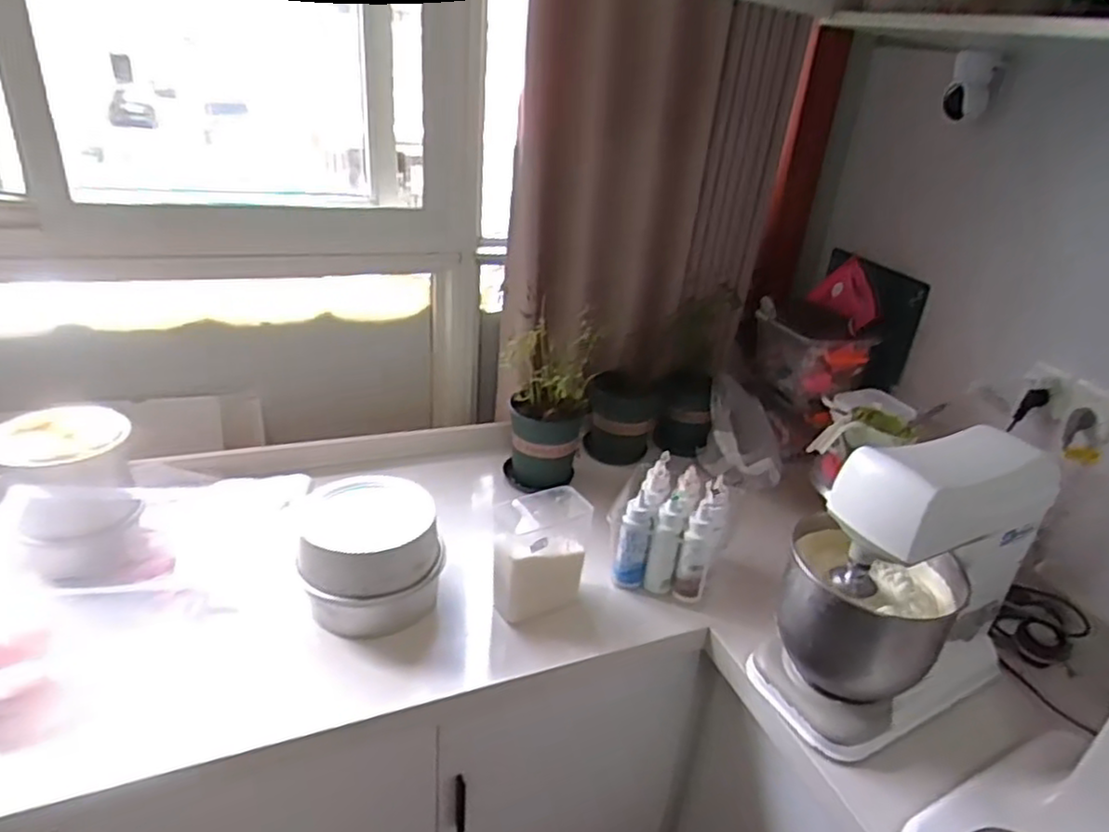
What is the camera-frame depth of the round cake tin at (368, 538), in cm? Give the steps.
Edges: (297, 537), (439, 537)
True span across the line of sight ≈ 21.1 cm
Span in the image = 439 - 297 = 142 px
Focal length ≈ 720 px
Distance = focal length × true span / span in the image = 720 × 21.1 / 142 = 107.0 cm
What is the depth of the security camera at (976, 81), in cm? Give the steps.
Edges: (981, 50), (959, 123)
True span across the line of sight ≈ 13.2 cm
Span in the image = √((981 - 959)² + (123 - 50)²) = 76 px
Distance = focal length × true span / span in the image = 720 × 13.2 / 76 = 125.1 cm
